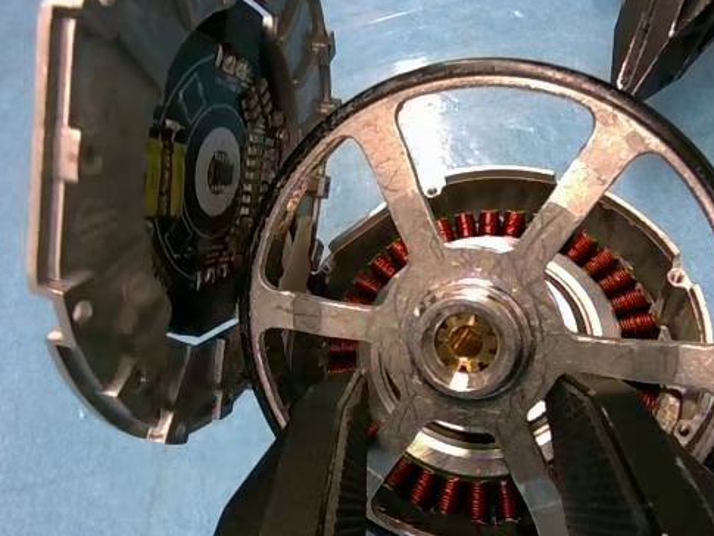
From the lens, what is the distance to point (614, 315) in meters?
0.122

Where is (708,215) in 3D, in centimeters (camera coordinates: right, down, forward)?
(5.6, -0.8, 8.8)

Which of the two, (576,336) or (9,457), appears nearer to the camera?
(576,336)

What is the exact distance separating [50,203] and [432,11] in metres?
0.195

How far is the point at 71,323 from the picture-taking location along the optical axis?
0.252 ft

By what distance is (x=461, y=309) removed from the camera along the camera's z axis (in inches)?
3.57

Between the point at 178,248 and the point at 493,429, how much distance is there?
0.061 meters

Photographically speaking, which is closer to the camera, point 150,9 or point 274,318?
point 150,9

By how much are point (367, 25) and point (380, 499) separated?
187 mm

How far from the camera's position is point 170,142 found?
97 mm

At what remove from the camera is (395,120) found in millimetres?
102

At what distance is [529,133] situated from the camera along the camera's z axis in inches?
7.60

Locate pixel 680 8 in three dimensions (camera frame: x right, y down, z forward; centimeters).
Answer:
(8.6, -6.9, 15.1)

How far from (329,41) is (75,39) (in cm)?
7.4

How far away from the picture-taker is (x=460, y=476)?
11.9 centimetres

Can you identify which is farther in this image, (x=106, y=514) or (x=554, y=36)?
(x=554, y=36)

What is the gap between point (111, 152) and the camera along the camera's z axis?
8.3 cm

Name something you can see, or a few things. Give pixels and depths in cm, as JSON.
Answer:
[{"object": "spoked rotor", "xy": [496, 337], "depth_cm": 9.0}]
